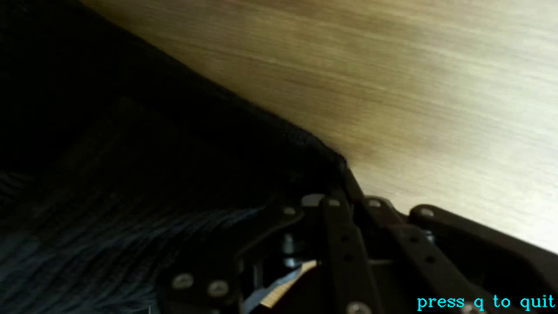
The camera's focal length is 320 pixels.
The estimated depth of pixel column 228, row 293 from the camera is 8.6 cm.
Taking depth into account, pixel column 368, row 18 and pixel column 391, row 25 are 1.0 cm apart.
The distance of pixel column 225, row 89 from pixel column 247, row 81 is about 1.3 cm.
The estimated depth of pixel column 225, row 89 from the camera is 17.0 cm.
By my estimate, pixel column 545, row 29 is 12.2 cm from the camera.
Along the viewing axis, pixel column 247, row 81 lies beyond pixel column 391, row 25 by 3.0 cm.
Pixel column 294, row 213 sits 11.9 cm from the camera.
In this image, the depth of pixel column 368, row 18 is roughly 13.7 cm.
